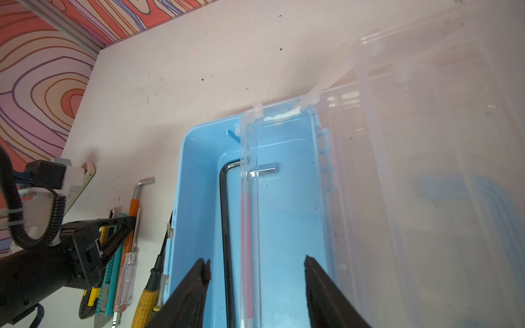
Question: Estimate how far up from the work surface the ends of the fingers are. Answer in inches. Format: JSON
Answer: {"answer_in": 5.1}

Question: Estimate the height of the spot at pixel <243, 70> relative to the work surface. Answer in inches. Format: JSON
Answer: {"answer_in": 0.0}

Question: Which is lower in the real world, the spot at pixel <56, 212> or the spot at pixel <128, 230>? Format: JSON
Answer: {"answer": "spot at pixel <128, 230>"}

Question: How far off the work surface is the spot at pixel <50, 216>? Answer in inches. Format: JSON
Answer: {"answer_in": 4.8}

